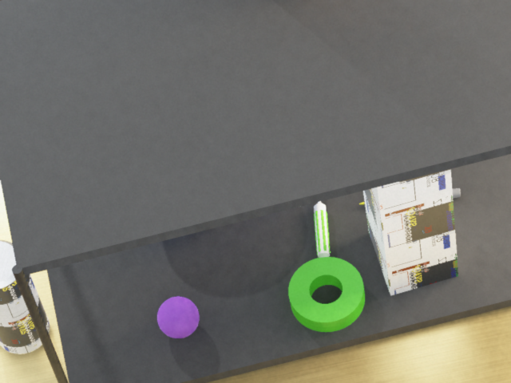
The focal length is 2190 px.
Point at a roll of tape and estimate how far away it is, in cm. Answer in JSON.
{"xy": [321, 277], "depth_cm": 208.3}
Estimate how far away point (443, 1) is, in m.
1.934
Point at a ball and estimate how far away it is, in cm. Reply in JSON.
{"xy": [178, 317], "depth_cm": 205.3}
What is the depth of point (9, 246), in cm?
201.6
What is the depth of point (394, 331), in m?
2.067
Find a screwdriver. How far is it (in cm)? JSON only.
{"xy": [321, 230], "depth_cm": 211.6}
